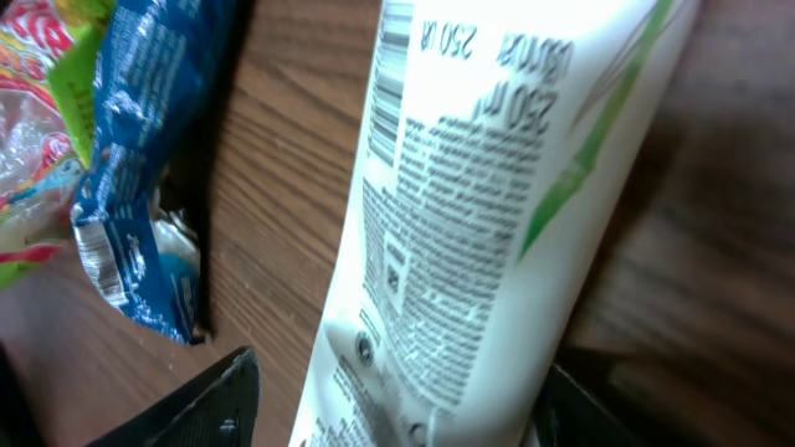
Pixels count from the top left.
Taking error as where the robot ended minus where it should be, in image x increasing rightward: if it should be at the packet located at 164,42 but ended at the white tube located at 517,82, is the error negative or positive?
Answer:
positive
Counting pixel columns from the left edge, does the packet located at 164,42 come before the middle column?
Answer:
yes
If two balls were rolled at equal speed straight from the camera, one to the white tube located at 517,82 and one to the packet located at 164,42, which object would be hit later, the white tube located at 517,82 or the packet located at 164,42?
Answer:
the packet
